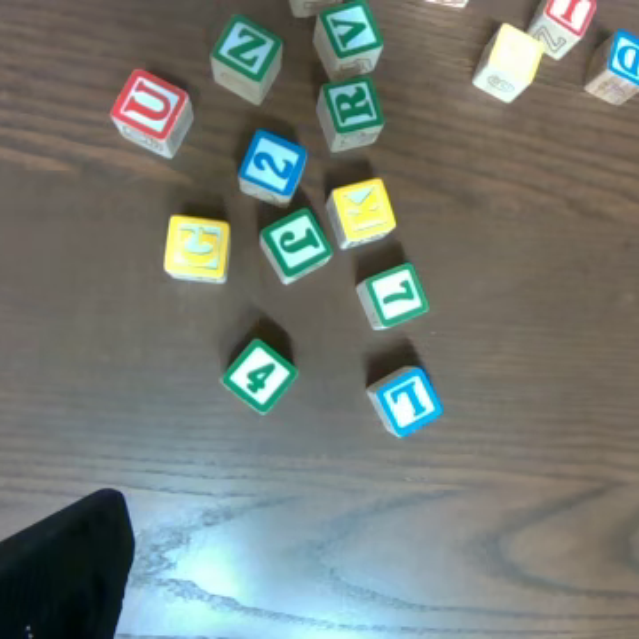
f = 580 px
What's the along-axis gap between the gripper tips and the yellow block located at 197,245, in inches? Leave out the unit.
8.6
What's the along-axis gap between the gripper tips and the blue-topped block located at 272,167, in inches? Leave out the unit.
9.8
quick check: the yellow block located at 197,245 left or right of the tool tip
left
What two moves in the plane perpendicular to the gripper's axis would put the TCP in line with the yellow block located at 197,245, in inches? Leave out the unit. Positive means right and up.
[-4.3, -1.0]
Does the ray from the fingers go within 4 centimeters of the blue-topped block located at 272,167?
no
